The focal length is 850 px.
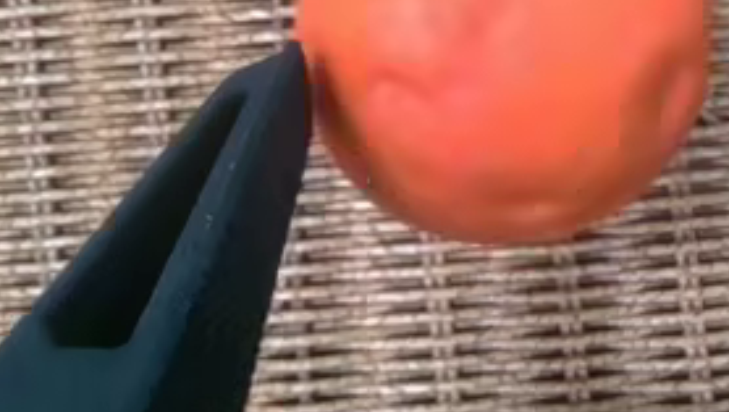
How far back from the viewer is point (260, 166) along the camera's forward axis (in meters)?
0.107

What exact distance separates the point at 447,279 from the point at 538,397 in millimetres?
34

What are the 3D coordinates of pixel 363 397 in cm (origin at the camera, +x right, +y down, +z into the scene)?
(0.1, 4.3, 20.1)

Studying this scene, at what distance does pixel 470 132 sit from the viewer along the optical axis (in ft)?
0.397

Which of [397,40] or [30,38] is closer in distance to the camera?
[397,40]

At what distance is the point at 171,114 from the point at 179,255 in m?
0.116

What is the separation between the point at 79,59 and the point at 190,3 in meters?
0.028

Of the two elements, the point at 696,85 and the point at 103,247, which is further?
the point at 696,85

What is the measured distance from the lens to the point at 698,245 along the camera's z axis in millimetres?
185

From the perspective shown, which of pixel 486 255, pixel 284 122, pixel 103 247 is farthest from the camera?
pixel 486 255

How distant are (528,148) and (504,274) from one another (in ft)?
0.252

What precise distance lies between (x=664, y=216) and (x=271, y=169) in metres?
0.107

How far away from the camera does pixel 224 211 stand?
98 millimetres

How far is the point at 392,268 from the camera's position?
197 mm

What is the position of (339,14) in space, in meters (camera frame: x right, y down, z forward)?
(-0.003, -0.028, 0.128)

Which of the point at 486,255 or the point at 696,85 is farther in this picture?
the point at 486,255

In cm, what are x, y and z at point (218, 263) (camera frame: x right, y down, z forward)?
(-1.5, 0.6, 9.4)

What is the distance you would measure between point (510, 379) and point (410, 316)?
27mm

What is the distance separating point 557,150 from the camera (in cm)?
12.1

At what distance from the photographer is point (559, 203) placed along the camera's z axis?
0.126m

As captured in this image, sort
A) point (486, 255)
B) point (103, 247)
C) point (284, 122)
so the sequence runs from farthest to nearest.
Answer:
point (486, 255), point (284, 122), point (103, 247)

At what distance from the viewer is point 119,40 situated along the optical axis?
20.4 cm

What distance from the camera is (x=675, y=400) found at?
7.42 inches
